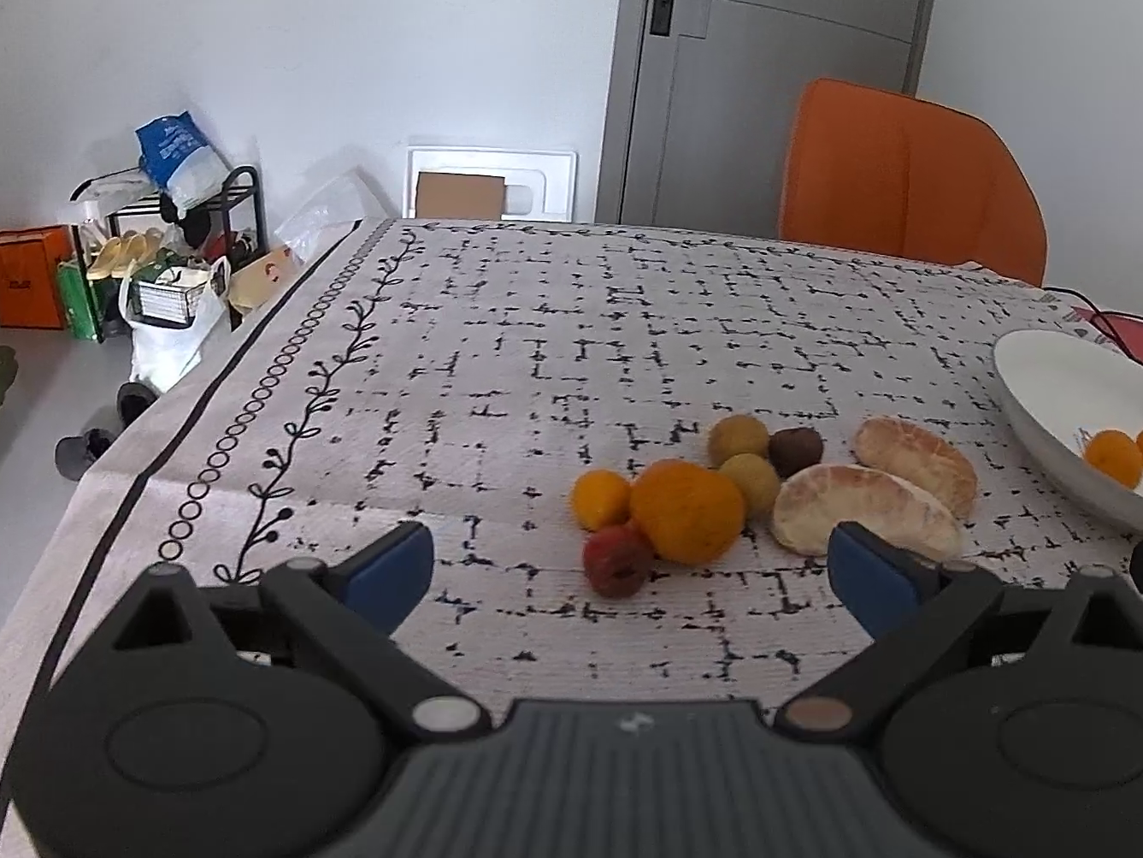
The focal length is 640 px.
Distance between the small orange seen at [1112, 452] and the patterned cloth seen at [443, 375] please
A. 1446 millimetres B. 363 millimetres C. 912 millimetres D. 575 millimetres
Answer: B. 363 millimetres
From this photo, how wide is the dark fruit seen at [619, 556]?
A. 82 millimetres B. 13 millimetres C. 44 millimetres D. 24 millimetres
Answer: D. 24 millimetres
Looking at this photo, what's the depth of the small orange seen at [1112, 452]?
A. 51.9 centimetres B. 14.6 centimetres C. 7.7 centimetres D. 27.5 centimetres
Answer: D. 27.5 centimetres
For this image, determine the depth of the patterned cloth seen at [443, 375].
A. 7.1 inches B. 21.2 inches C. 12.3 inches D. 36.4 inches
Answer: C. 12.3 inches
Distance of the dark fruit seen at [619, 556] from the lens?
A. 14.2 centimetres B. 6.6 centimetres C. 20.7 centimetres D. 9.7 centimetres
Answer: C. 20.7 centimetres
